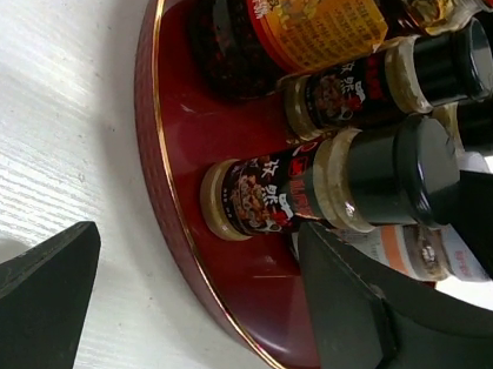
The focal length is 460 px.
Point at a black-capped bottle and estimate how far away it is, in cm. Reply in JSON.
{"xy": [417, 75], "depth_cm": 22.3}
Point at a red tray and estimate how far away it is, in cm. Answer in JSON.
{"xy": [247, 283], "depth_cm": 23.6}
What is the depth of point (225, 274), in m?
0.226
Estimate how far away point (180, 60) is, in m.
0.223
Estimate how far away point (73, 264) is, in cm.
12.2
